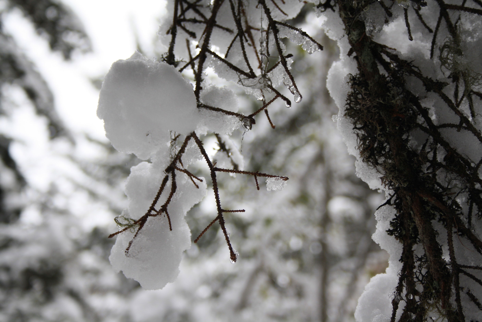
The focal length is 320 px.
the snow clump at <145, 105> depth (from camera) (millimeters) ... 174
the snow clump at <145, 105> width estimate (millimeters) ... 52
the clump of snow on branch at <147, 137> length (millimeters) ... 127
